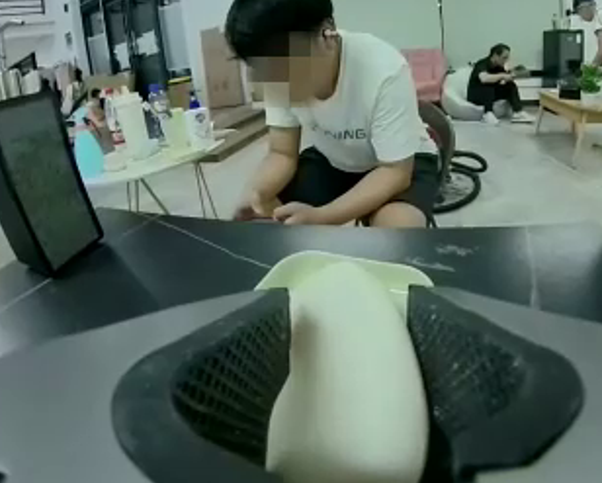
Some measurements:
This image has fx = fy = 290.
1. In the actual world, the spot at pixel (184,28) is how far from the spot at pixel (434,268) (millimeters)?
5403mm
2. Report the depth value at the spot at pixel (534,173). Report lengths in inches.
The camera is 66.8in from the spot at pixel (534,173).
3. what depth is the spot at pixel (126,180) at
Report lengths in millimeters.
719mm, roughly.
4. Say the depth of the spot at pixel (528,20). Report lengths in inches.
I'd estimate 95.0in.
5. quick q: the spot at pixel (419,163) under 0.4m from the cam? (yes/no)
no
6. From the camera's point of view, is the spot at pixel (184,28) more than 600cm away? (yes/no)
no
